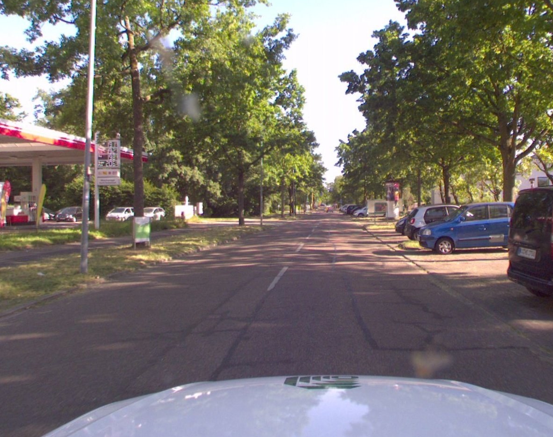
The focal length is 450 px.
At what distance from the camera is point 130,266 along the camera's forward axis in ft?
42.5

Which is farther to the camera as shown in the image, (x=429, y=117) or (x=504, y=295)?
(x=429, y=117)

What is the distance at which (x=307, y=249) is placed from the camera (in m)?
16.2

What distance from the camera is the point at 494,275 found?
9.37 m

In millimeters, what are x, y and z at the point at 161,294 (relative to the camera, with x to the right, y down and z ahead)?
(-2124, 1404, 8875)

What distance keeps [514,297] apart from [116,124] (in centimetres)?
1760

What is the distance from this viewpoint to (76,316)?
7573 mm

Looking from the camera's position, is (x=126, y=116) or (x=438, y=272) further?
(x=126, y=116)

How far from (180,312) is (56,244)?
15638mm

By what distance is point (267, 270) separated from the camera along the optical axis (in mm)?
11224

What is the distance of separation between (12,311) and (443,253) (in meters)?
11.1

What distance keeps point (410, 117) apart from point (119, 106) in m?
17.3

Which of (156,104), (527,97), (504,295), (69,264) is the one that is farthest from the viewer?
(527,97)

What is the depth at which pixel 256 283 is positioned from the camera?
30.2 feet

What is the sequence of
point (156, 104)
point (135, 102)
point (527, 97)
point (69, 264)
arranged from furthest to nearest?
point (527, 97)
point (156, 104)
point (135, 102)
point (69, 264)

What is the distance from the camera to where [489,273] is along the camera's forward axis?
378 inches

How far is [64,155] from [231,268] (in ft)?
76.1

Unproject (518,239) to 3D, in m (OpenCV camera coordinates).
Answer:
(3.76, 0.33, 6.73)

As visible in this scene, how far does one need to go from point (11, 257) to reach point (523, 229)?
50.3 feet

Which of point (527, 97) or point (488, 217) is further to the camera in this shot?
point (527, 97)

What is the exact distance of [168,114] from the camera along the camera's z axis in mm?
22838

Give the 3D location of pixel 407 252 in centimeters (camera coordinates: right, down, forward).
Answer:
(425, 109, 1427)

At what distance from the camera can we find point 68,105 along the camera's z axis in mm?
16605
